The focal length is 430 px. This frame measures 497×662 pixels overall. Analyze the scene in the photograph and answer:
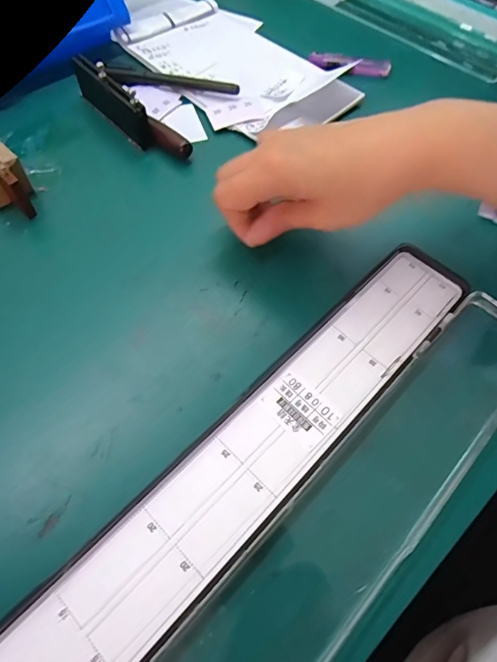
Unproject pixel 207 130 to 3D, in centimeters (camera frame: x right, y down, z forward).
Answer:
(-3.4, -16.9, 36.4)

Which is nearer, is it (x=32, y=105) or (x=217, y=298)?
(x=217, y=298)

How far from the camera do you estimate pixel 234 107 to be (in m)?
0.37

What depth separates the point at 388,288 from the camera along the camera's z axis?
28.7cm

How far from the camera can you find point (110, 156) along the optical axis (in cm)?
34.5

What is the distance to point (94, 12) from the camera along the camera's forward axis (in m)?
0.38

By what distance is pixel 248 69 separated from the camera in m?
0.40

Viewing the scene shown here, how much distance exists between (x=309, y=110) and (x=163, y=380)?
0.28 meters

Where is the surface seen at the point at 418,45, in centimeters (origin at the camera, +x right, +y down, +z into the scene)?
(17.1, -28.7, 43.4)

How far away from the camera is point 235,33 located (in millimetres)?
431

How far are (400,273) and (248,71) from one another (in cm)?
24.9

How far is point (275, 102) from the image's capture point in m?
0.38

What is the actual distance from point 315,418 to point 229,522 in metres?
0.07

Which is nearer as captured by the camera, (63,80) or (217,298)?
(217,298)

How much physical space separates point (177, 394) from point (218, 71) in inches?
12.49

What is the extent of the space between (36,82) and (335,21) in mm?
313

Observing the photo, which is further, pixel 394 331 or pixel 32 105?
pixel 32 105

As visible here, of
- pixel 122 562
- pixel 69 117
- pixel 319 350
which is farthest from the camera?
pixel 69 117

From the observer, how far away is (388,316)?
0.28 meters

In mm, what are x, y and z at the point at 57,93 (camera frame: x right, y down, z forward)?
(-167, -207, 376)

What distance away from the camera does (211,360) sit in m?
0.26

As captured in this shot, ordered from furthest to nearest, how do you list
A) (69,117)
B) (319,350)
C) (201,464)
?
1. (69,117)
2. (319,350)
3. (201,464)

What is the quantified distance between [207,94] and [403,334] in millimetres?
268
